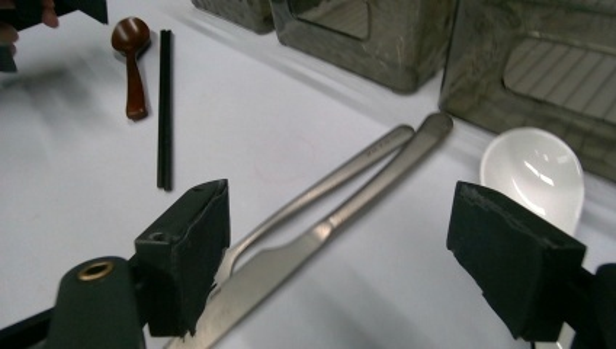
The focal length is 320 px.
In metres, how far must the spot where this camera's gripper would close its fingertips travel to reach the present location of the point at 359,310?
0.058

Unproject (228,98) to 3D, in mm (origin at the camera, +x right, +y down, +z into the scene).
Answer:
(-64, -62, 254)

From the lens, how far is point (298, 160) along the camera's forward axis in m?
0.197

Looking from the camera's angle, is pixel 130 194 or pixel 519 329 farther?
pixel 130 194

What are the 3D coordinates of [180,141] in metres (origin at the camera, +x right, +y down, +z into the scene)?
(-0.091, -0.024, 0.228)

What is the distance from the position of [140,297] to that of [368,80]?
215 mm

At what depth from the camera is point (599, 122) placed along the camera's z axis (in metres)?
0.141

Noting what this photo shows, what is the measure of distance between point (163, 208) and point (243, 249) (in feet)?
0.208

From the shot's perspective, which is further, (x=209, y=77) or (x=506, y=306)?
(x=209, y=77)

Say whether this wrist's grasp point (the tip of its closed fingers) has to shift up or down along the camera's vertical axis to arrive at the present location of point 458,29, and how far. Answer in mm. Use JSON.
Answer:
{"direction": "up", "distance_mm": 82}

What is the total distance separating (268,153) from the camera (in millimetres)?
206

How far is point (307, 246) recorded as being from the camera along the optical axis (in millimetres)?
156

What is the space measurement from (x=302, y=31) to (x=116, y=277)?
9.69 inches

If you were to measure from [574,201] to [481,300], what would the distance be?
6.3 cm

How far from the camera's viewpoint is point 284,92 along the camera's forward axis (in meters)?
0.247

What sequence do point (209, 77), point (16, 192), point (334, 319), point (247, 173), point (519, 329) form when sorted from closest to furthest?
point (519, 329) → point (334, 319) → point (247, 173) → point (16, 192) → point (209, 77)

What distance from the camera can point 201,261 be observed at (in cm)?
7.4

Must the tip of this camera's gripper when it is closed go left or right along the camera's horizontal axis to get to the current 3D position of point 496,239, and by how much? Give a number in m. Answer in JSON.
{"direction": "right", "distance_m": 0.037}

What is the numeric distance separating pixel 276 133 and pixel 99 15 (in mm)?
212

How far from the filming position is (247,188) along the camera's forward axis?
189 mm

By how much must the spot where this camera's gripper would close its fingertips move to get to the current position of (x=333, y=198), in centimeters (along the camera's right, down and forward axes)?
(0.5, 0.7, 6.2)

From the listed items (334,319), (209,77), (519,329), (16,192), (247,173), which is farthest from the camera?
(209,77)

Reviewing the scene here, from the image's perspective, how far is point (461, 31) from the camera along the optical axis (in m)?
0.164

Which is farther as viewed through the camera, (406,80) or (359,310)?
(406,80)

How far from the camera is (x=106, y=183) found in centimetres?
21.2

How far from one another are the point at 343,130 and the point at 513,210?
0.463 ft

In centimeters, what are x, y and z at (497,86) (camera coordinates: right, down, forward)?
(10.0, -4.7, 16.6)
